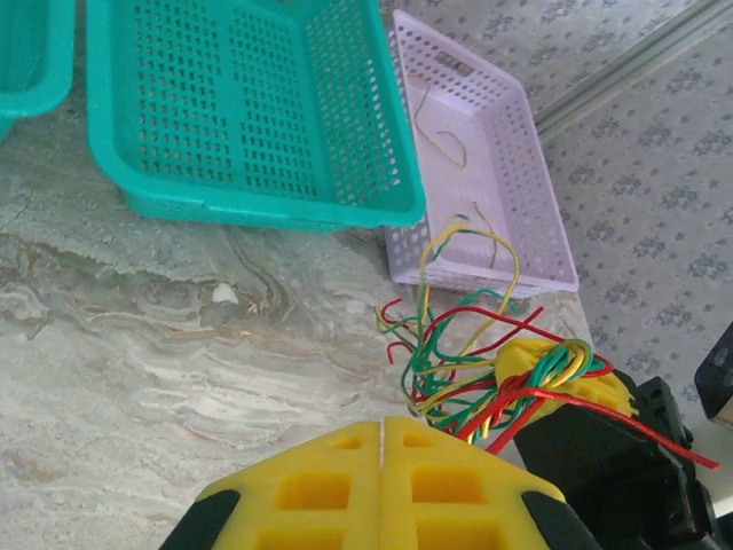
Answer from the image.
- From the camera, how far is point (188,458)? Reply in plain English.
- 319 mm, roughly.
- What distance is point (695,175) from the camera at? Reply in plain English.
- Looks like 679 mm.
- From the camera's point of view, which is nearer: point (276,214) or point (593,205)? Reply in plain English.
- The nearer one is point (276,214).
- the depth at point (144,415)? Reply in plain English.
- Looks like 312 mm.
